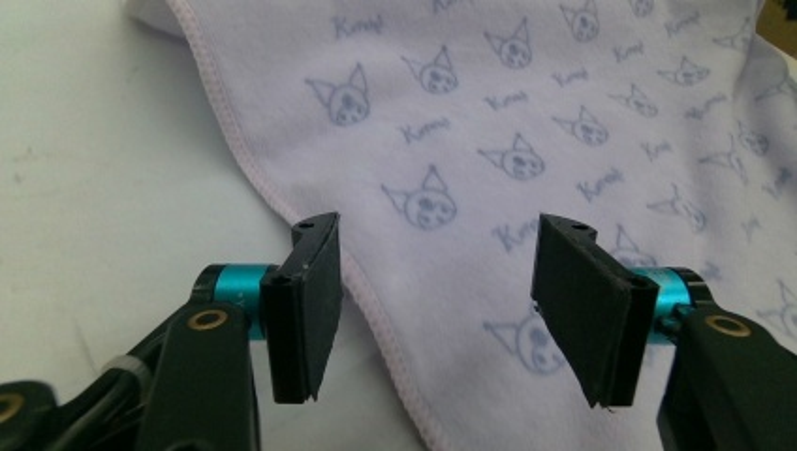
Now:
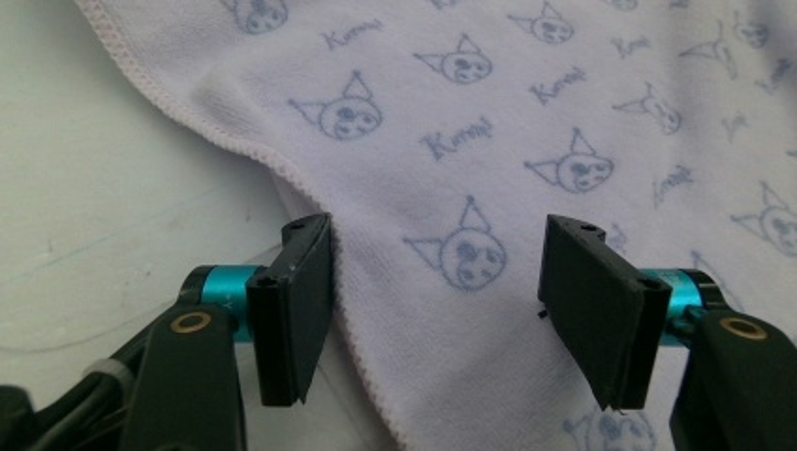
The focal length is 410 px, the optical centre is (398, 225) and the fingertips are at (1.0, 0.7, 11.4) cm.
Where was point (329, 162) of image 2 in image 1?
[417, 249]
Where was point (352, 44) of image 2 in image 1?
[426, 139]
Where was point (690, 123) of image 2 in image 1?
[714, 223]
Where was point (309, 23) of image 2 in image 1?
[388, 117]
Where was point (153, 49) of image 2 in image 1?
[263, 141]
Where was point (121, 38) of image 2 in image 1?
[239, 132]
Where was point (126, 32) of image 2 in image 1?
[244, 128]
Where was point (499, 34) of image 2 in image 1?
[546, 134]
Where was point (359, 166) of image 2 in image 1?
[443, 254]
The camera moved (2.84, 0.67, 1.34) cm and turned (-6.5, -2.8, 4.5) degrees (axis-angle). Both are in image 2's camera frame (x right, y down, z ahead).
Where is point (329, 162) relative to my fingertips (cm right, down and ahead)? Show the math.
Same point in image 1: (417, 249)
Lens distortion: small
With the camera's turn undone = (417, 249) rotated by (6.5, 2.8, -4.5) degrees = (437, 200)
Parallax in x = 437 - 329 = 108 px
Pixels from centre = 437 - 398 = 39 px
Depth = (focal length · move right - pixels from centre · move ahead) / parallax = (410 · 2.84 - 39 · 1.34) / 108 = (1164.4 - 52.26) / 108 = 1112.14 / 108 = 10.3 cm
Right of the camera = (x - centre x) · depth / focal length = (329 - 398) · 10.3 / 410 = -1.7 cm
Down from the camera = (y - centre y) · depth / focal length = (162 - 225) · 10.3 / 410 = -1.6 cm
From the fingertips = (right, down, depth) - fingertips = (-1.7, -1.6, 10.3) - (1.0, 0.7, 11.4) = (-2.7, -2.3, -1.1) cm
Between the fingers? no
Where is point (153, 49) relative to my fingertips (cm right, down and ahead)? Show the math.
Same point in image 1: (263, 141)
Lens distortion: small
With the camera's turn undone = (263, 141) rotated by (6.5, 2.8, -4.5) degrees = (273, 103)
Parallax in x = 273 - 153 = 120 px
Pixels from centre = 273 - 398 = -125 px
Depth = (focal length · move right - pixels from centre · move ahead) / parallax = (410 · 2.84 - (-125) · 1.34) / 120 = (1164.4 - (-167.5)) / 120 = 1331.9 / 120 = 11.1 cm
Right of the camera = (x - centre x) · depth / focal length = (153 - 398) · 11.1 / 410 = -6.6 cm
Down from the camera = (y - centre y) · depth / focal length = (49 - 225) · 11.1 / 410 = -4.8 cm
From the fingertips = (right, down, depth) - fingertips = (-6.6, -4.8, 11.1) - (1.0, 0.7, 11.4) = (-7.6, -5.5, -0.3) cm
Between the fingers? no
